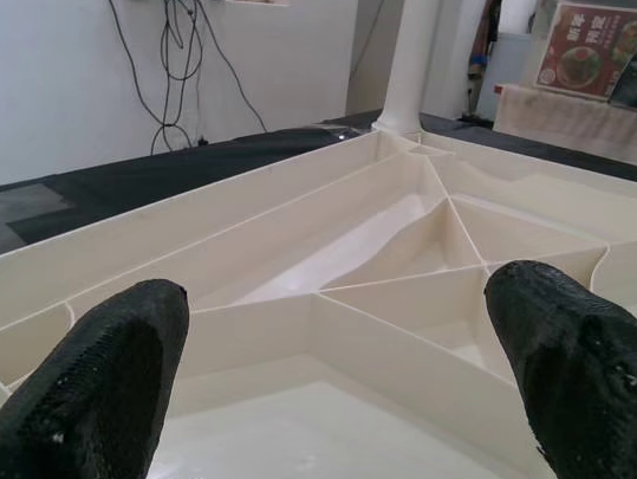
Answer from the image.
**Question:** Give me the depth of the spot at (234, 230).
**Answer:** 23.5 centimetres

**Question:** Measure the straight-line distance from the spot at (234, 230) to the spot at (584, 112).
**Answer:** 111.9 centimetres

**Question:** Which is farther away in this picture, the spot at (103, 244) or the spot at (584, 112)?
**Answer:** the spot at (584, 112)

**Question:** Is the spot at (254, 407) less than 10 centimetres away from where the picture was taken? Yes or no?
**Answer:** no

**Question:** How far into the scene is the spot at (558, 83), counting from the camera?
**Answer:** 113.6 centimetres

